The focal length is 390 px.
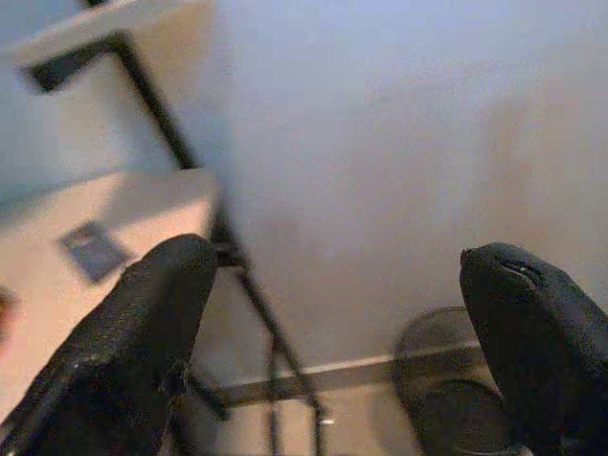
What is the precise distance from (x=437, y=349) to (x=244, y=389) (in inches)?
17.52

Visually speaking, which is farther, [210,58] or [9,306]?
[210,58]

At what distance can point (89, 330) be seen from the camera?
0.204ft

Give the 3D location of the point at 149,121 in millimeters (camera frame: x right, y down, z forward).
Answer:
(-198, -137, 502)

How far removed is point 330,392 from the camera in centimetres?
91.4

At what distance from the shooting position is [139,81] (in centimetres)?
44.6

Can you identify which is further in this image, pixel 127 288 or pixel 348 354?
pixel 348 354

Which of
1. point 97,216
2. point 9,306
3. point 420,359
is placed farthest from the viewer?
point 420,359

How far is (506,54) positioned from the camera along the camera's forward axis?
46.9cm

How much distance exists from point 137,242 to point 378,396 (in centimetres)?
70.1

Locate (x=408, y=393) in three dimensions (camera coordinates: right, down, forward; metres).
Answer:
(0.231, 0.366, 0.861)

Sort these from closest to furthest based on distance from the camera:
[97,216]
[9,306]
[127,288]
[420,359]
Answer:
[127,288], [9,306], [97,216], [420,359]

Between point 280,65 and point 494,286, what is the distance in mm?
449

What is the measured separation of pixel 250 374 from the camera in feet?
2.900

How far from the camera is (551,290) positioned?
7.0 cm

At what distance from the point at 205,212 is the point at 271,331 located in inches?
16.74

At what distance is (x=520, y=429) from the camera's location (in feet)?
0.247

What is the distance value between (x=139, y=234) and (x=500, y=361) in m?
0.389

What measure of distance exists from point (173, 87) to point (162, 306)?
46.6 cm

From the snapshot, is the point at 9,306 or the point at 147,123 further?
the point at 147,123

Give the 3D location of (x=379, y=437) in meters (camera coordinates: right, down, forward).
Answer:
(0.162, 0.449, 0.833)

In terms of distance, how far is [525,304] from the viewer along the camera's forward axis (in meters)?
0.073

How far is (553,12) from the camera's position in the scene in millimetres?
441
